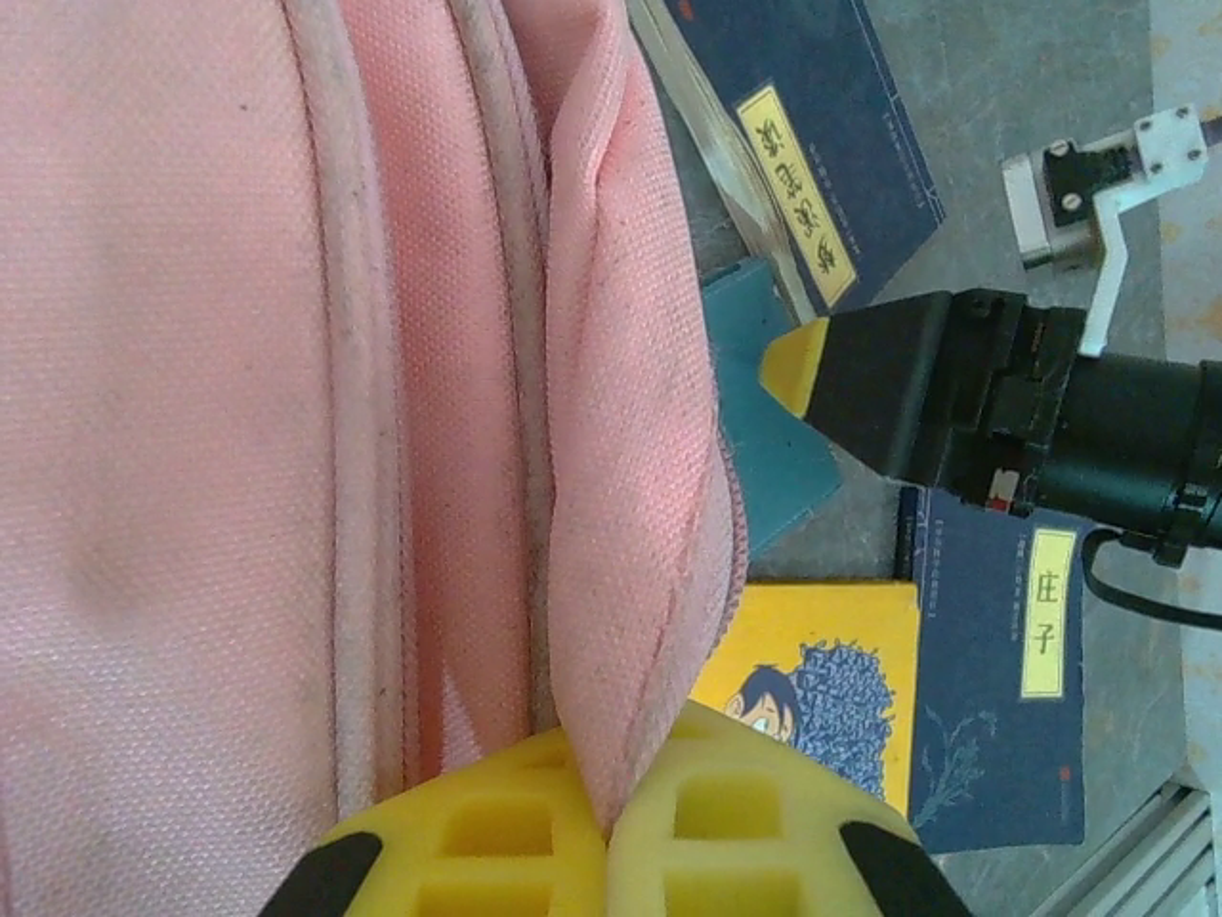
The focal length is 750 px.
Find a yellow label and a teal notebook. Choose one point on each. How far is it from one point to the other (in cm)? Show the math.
Yellow label: pixel (766, 123), depth ≈ 30.7 cm
Teal notebook: pixel (787, 469), depth ≈ 31.0 cm
Gap in the image plane ≈ 14.2 cm
Depth gap = 31.0 - 30.7 = 0.3 cm
Straight-line distance = √(gap in the image plane² + depth gap²) = √(14.2² + 0.3²) = 14.2 cm
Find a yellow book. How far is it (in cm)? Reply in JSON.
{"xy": [812, 667], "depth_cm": 32.3}
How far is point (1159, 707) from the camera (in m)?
0.567
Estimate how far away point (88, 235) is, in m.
0.094
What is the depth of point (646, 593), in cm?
7.2
